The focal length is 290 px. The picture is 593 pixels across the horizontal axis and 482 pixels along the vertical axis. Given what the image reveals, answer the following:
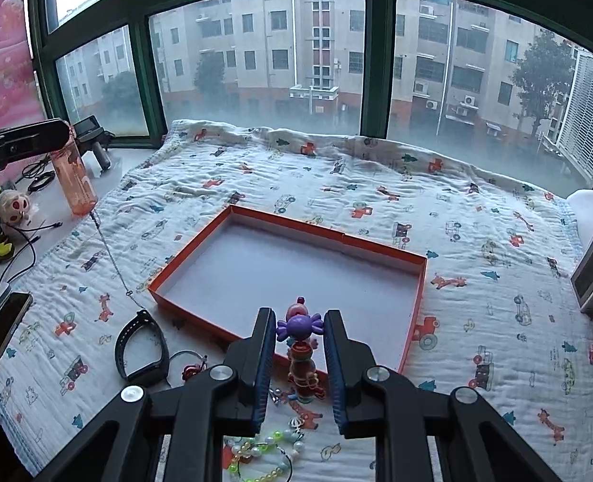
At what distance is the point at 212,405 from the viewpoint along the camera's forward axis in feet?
0.21

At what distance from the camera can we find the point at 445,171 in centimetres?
54.6

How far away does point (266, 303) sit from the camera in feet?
1.14

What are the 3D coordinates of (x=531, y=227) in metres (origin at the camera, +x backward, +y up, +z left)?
(-0.424, 0.026, -0.447)

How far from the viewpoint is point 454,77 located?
455mm

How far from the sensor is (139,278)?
1.248 ft

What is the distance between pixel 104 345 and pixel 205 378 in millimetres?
320

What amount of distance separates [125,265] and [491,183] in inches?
28.08

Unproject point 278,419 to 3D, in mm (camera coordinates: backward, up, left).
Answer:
(-240, -169, 17)

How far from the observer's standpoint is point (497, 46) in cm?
37.1

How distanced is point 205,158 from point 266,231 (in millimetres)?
300

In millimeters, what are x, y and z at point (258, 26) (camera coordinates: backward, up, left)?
(-519, 475, 85)

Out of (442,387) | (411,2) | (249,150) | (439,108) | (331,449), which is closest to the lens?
(331,449)

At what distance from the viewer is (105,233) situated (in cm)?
45.7

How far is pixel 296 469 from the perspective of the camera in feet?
0.66

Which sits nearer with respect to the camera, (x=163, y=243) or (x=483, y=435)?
(x=483, y=435)

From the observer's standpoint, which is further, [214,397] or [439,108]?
[439,108]

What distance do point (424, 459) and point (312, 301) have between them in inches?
11.85

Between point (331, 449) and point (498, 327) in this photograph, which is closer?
point (331, 449)

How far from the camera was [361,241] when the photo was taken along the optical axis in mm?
384

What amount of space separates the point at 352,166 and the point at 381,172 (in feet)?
0.20

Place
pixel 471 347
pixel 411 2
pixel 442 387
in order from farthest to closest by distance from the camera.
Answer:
pixel 411 2 > pixel 471 347 > pixel 442 387

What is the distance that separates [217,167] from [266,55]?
28.0cm
